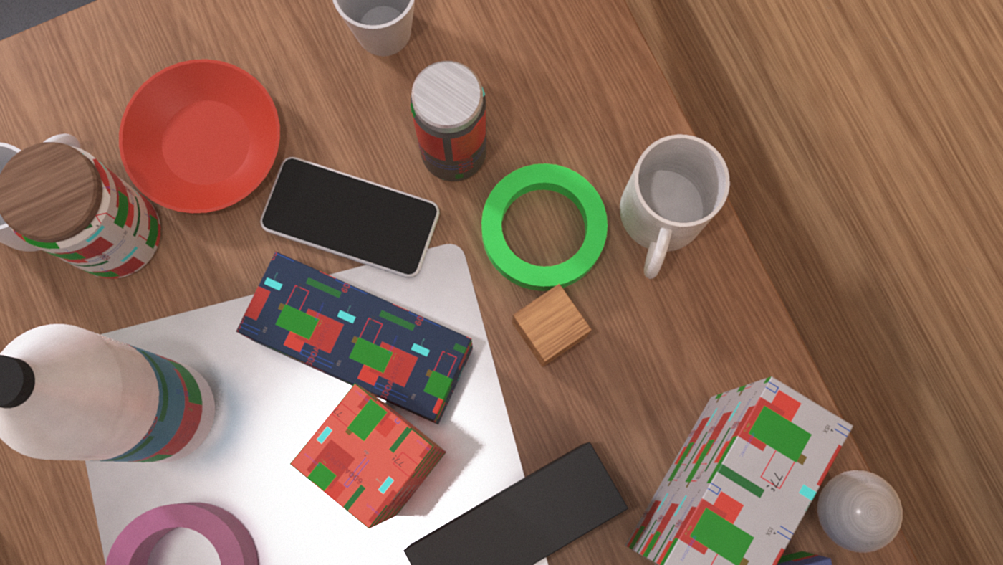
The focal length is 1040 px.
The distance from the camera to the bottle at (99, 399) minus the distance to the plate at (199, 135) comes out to -29 cm.
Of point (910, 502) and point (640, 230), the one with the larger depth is point (910, 502).
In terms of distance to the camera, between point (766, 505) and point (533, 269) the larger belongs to point (533, 269).
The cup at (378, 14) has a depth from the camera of 97 cm.
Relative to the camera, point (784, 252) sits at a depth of 110 cm.
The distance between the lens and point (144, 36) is 97 cm.
